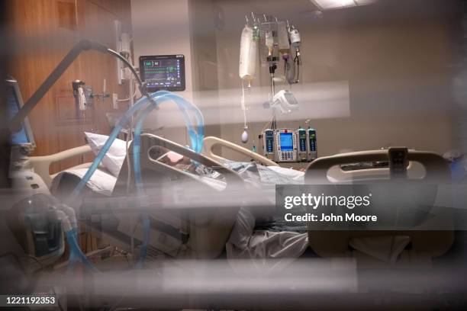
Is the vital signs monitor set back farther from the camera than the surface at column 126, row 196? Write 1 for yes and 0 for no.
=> 1
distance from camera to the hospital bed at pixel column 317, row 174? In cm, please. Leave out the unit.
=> 249
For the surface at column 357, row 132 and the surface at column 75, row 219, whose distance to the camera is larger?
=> surface at column 357, row 132
